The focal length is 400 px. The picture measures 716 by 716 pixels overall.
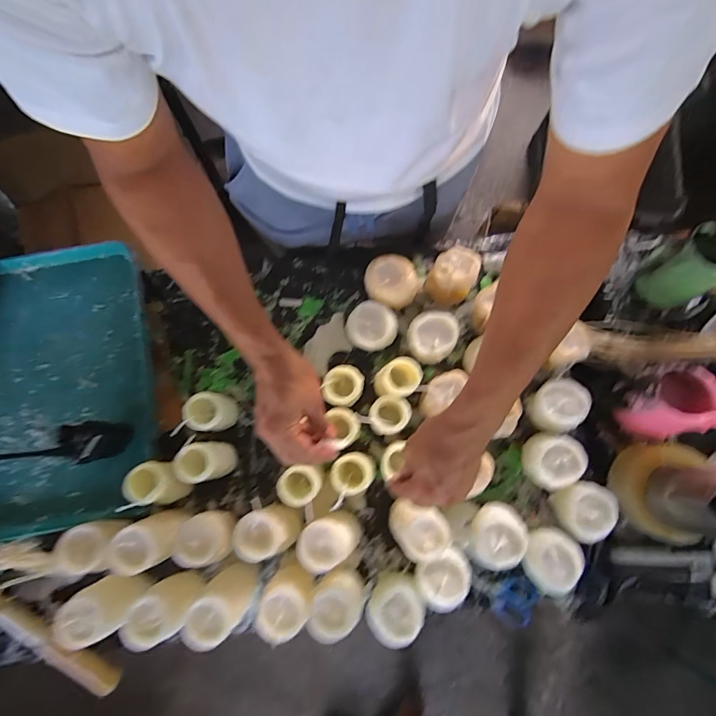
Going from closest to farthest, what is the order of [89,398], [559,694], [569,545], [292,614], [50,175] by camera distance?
[292,614] → [569,545] → [89,398] → [50,175] → [559,694]

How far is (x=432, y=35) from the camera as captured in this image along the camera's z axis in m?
0.233

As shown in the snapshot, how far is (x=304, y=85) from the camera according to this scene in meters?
0.270

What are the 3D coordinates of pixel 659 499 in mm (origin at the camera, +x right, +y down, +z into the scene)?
(415, 194, 546)

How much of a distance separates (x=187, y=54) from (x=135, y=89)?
8.2 centimetres

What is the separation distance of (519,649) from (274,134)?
1.558 m

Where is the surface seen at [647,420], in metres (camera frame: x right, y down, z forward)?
(0.420, 0.090, 0.575)

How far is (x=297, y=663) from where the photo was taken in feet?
4.335

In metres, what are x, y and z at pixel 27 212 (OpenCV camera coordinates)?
(-0.804, -0.354, 0.966)

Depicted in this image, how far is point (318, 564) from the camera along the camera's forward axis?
50.3cm

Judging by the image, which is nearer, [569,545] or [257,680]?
[569,545]

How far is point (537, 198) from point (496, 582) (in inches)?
21.13

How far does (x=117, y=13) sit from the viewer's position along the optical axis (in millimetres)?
211

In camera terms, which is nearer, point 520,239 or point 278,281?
point 520,239

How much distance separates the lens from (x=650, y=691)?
49.74 inches

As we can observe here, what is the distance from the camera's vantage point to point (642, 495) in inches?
23.18

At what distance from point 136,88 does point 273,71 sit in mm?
111

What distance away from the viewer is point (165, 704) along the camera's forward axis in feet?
4.293

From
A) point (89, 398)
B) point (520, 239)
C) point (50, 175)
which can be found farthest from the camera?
point (50, 175)

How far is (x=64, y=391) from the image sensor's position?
0.640 metres

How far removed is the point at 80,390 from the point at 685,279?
0.972 meters

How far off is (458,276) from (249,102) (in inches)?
16.18

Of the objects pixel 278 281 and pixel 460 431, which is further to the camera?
pixel 278 281
